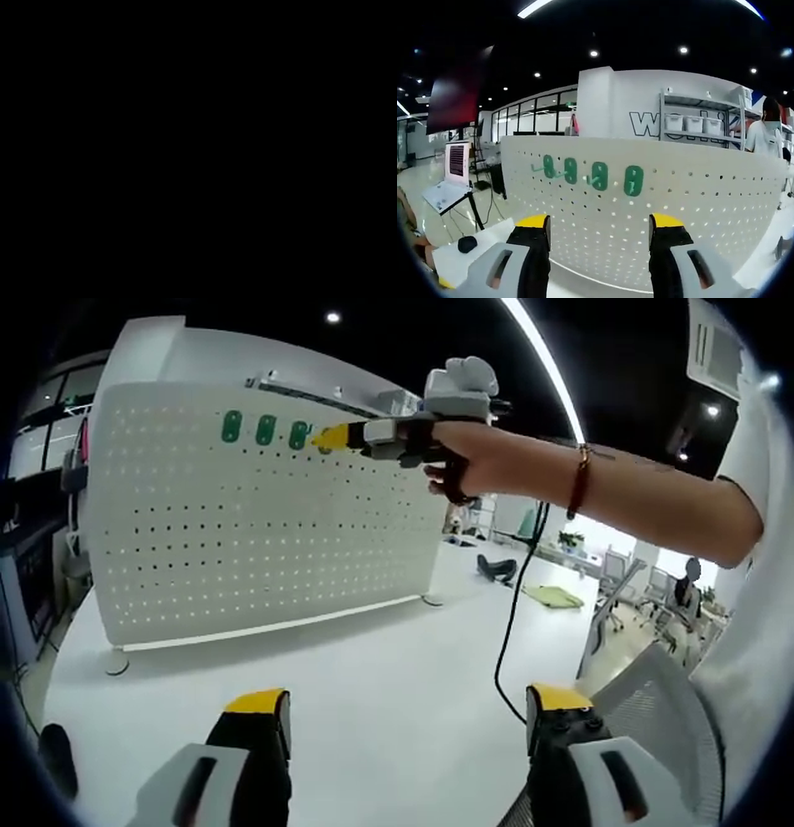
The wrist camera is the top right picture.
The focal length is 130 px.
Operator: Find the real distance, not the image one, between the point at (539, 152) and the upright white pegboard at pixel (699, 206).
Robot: 1.0 feet
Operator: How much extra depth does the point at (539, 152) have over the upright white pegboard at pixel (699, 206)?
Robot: 0.4 feet
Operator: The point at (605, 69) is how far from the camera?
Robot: 7.9 feet
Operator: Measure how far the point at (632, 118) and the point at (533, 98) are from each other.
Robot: 11.9 feet
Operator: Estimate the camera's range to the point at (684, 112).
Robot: 6.7 feet
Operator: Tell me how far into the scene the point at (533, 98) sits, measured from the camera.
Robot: 14.0 feet
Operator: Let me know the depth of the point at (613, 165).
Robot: 0.6 feet
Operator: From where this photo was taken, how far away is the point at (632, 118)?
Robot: 8.2 feet
